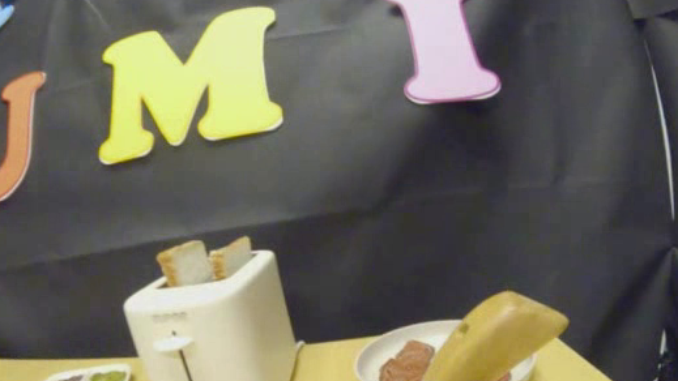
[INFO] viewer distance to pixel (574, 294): 655 mm.
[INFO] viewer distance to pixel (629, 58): 683 mm.
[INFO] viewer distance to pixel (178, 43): 725 mm.
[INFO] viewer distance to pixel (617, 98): 677 mm.
